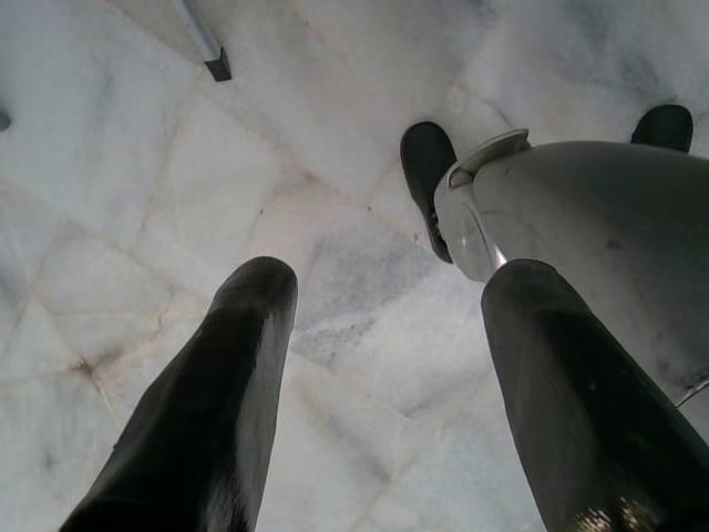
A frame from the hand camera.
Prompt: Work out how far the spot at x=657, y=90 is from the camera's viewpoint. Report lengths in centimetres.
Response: Roughly 55.3 centimetres

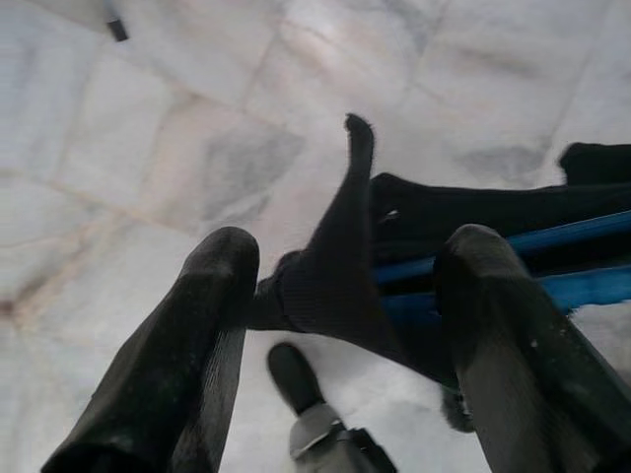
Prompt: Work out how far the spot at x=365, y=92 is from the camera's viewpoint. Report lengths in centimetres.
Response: Roughly 75.5 centimetres

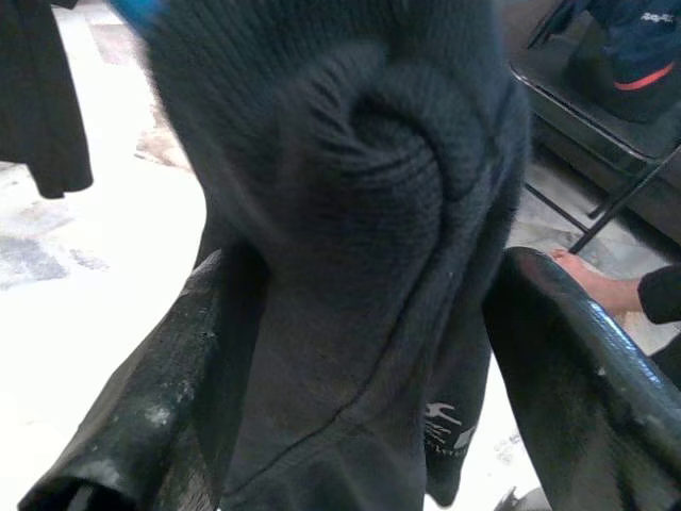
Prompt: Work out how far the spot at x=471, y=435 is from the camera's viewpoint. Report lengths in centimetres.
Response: Roughly 13.1 centimetres

